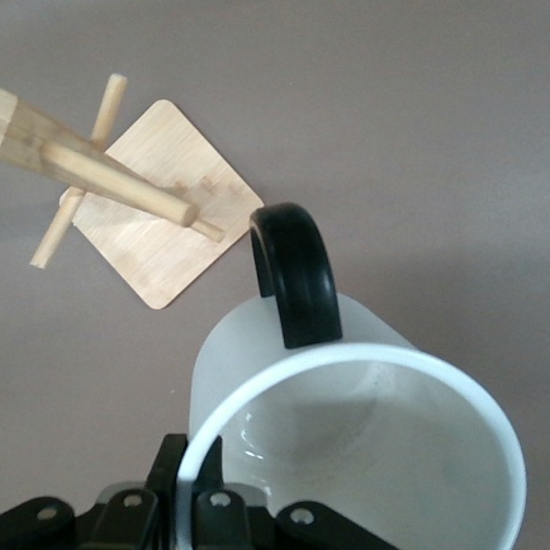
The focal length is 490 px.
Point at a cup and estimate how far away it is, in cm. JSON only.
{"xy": [331, 412], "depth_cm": 20.1}
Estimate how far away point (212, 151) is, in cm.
49.8
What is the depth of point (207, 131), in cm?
50.8
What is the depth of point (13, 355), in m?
0.55
